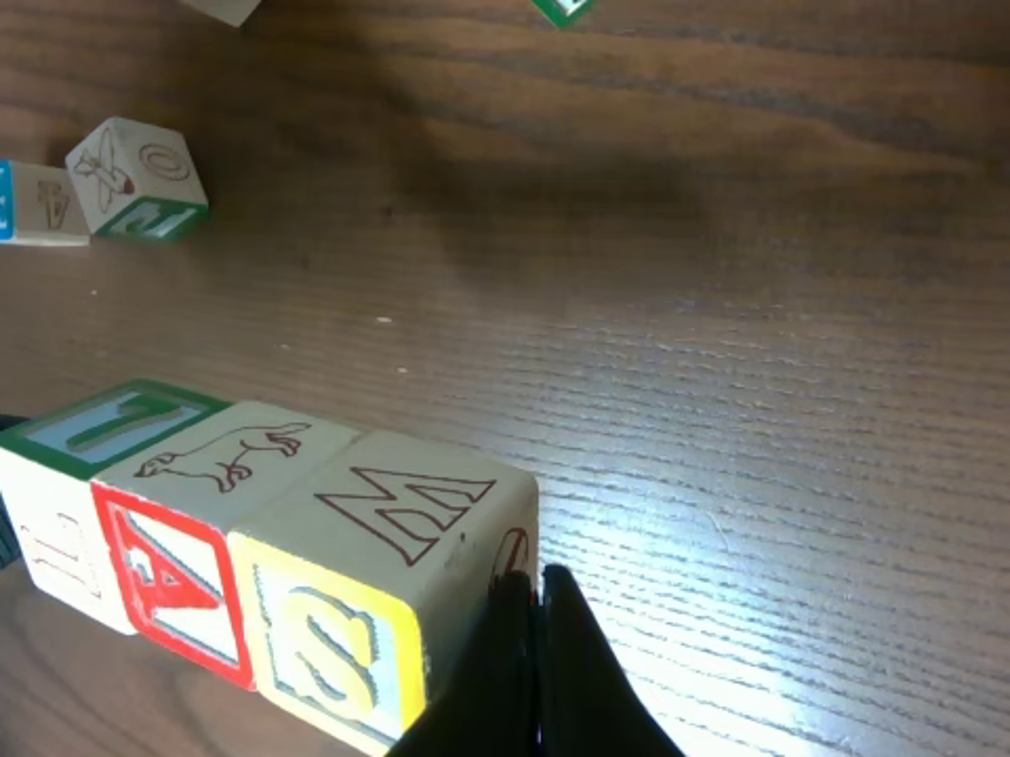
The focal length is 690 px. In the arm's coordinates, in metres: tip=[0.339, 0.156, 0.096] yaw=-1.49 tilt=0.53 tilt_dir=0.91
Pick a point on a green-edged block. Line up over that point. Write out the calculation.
Green-edged block: at (158, 219)
Spot straight below the gripper: (672, 474)
Offset right in the picture ≈ -0.182 m
Offset up in the picture ≈ 0.078 m
Picture right, in the arm's axes = (cos(yaw), sin(yaw)) = (cos(-1.49), sin(-1.49)) = (0.081, -0.997)
Picture up, in the arm's axes = (-sin(yaw), cos(yaw)) = (0.997, 0.081)
Move = offset right × picture right + offset up × picture up = -0.182 × (0.081, -0.997) + 0.078 × (0.997, 0.081) = (0.063, 0.188) m
New position = tip + move = (0.339, 0.156) + (0.063, 0.188) = (0.402, 0.344) m
Length of the move = √(0.063² + 0.188²) = 0.198 m
Lined up already (within 0.02 m)? 0.198 ≥ 0.02, so no
